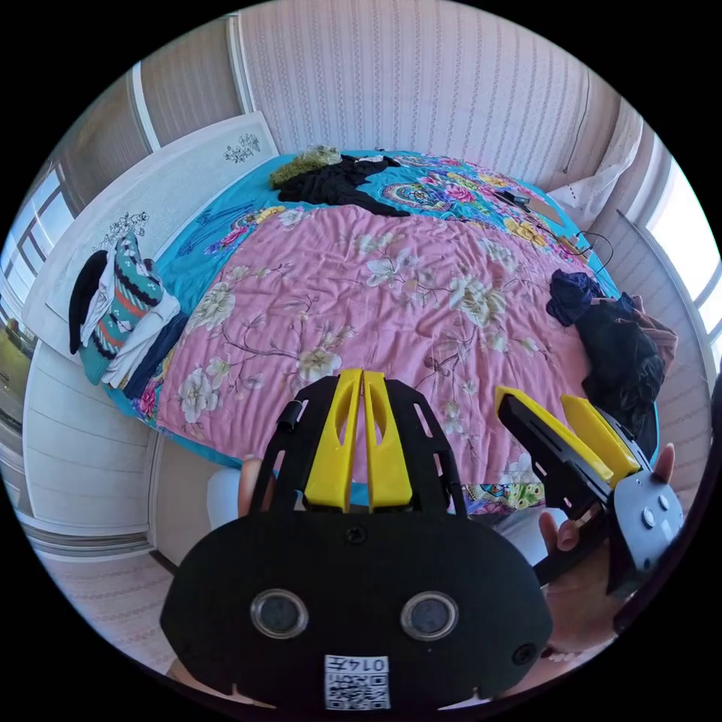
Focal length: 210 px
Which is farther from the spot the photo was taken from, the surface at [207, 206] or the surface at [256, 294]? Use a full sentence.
In this photo, of the surface at [207, 206] and the surface at [256, 294], the more distant one is the surface at [207, 206].
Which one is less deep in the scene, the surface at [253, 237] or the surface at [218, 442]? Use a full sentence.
The nearer to the camera, of the surface at [253, 237] and the surface at [218, 442], is the surface at [218, 442].
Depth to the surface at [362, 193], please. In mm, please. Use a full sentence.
The surface at [362, 193] lies at roughly 751 mm from the camera.
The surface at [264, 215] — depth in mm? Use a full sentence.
In this image, the depth of the surface at [264, 215] is roughly 722 mm.
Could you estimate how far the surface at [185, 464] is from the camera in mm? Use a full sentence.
The surface at [185, 464] lies at roughly 401 mm from the camera.
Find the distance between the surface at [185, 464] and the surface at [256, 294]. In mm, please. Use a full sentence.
A string stretched from the surface at [185, 464] to the surface at [256, 294] would measure 502 mm.
